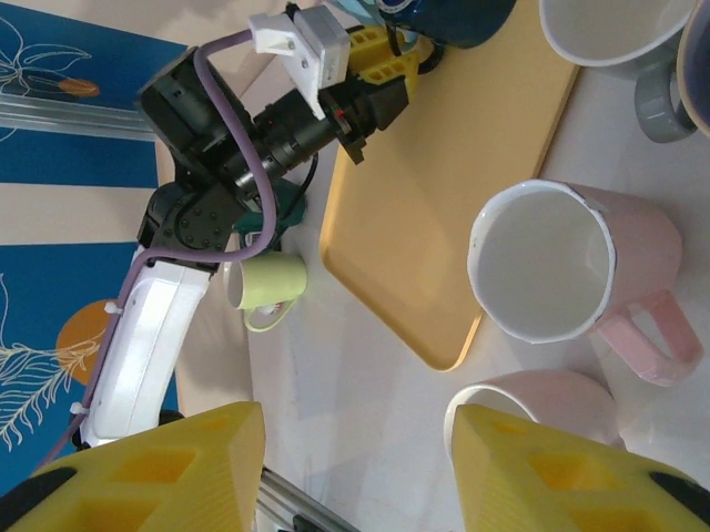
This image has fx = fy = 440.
1. Seen from the camera, in which direction would pushing the blue mug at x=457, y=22 sideways never bring it nearer to the handle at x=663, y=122: right or left?
Left.
2. Someone behind the camera has a finger on the blue mug. Should I tell them to slide it left or right to reach the handle?
Right.
